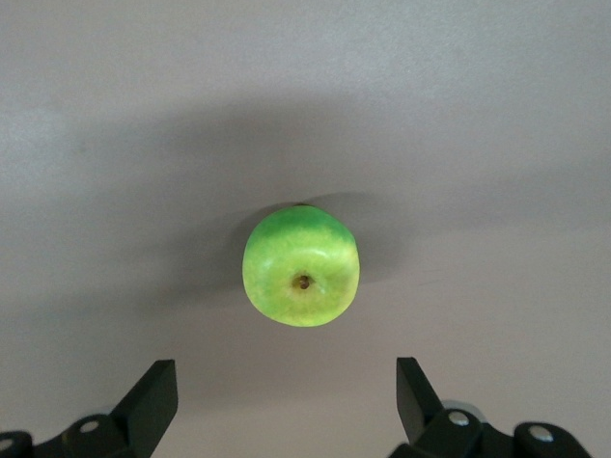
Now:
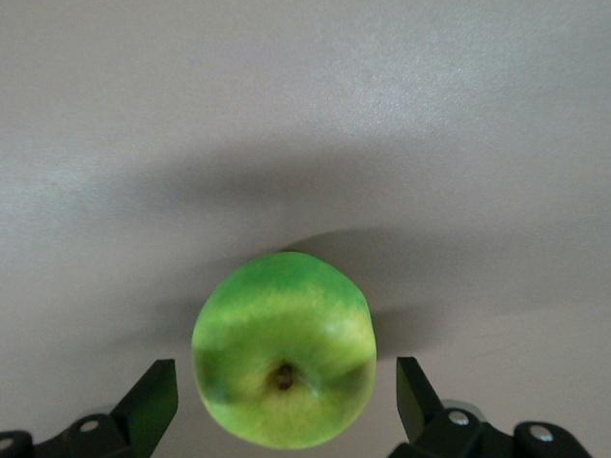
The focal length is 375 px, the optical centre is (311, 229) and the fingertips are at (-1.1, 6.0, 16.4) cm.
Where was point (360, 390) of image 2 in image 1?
[349, 291]
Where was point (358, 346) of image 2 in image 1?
[350, 264]
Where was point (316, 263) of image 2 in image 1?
[324, 214]
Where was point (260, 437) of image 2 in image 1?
[286, 317]
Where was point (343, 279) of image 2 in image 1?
[341, 225]
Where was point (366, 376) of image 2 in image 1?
[353, 284]
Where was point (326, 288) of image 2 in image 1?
[332, 229]
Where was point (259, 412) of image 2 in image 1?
[287, 301]
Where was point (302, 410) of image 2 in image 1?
[314, 301]
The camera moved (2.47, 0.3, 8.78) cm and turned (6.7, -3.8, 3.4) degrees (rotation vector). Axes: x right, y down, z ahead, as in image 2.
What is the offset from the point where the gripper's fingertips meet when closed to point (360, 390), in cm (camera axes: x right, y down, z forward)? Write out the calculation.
Match in image 1: (349, 291)
Lens distortion: small
With the camera's turn undone = (349, 291) rotated by (-6.7, 3.8, -3.4) degrees = (381, 335)
Parallax in y = 335 - 390 = -55 px
Pixels from centre = 335 - 229 = 106 px
Depth = (focal length * move down - pixels from centre * move ahead) / parallax = (375 * 0.3 - 106 * 8.78) / (-55) = (112.5 - 930.68) / (-55) = -818.18 / (-55) = 14.9 cm
Right of the camera = (x - centre x) * depth / focal length = (360 - 311) * 14.9 / 375 = 1.9 cm
Down from the camera = (y - centre y) * depth / focal length = (390 - 229) * 14.9 / 375 = 6.4 cm
From the fingertips = (right, down, depth) - fingertips = (1.9, 6.4, 14.9) - (-1.1, 6.0, 16.4) = (3.0, 0.4, -1.5) cm
Between the fingers? maybe
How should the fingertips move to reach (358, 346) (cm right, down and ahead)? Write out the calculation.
Match in image 1: (350, 264)
Lens distortion: small
With the camera's turn undone = (350, 264) rotated by (-6.7, 3.8, -3.4) degrees = (380, 306)
Parallax in y = 306 - 346 = -40 px
Pixels from centre = 306 - 229 = 77 px
Depth = (focal length * move down - pixels from centre * move ahead) / parallax = (375 * 0.3 - 77 * 8.78) / (-40) = (112.5 - 676.06) / (-40) = -563.56 / (-40) = 14.1 cm
Right of the camera = (x - centre x) * depth / focal length = (358 - 311) * 14.1 / 375 = 1.8 cm
Down from the camera = (y - centre y) * depth / focal length = (346 - 229) * 14.1 / 375 = 4.4 cm
From the fingertips = (right, down, depth) - fingertips = (1.8, 4.4, 14.1) - (-1.1, 6.0, 16.4) = (2.9, -1.6, -2.3) cm
Between the fingers? maybe
